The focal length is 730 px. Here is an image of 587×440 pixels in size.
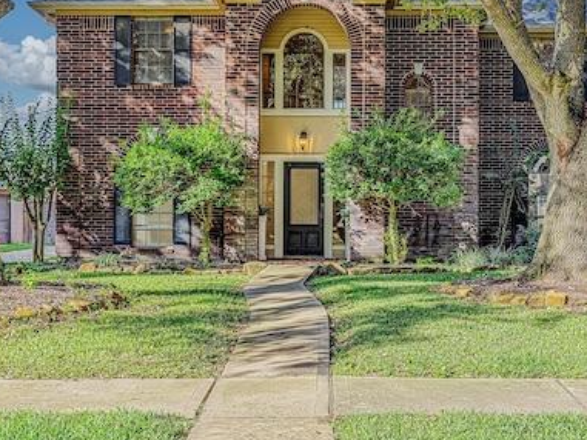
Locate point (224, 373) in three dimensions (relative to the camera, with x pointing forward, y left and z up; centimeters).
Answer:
(634, 59, -130)

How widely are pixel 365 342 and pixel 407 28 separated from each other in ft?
35.7

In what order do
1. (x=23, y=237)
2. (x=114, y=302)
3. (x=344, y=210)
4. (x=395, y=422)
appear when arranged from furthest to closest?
(x=23, y=237) → (x=344, y=210) → (x=114, y=302) → (x=395, y=422)

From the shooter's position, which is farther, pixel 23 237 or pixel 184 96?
pixel 23 237

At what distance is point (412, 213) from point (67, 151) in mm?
7933

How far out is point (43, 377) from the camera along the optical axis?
6.17m

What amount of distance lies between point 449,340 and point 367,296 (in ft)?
9.70

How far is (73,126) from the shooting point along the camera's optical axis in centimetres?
1697

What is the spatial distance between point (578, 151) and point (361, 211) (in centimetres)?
653

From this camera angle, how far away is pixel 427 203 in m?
16.3

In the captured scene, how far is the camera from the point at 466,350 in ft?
22.3

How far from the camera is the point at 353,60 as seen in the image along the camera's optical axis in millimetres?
15887

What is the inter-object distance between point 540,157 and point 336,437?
13.3 meters

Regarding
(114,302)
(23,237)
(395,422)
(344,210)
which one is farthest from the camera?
(23,237)

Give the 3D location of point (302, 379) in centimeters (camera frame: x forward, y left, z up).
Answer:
(607, -8, -131)

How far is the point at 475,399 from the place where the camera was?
5.36 meters

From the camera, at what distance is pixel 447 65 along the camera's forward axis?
16330mm

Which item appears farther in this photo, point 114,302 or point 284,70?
point 284,70

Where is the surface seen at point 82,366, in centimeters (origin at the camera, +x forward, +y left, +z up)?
(640, 180, -125)

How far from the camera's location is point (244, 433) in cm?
470

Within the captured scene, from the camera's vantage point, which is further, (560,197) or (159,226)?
(159,226)

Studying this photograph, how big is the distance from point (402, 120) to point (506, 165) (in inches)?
105

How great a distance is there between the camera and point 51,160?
1647 centimetres
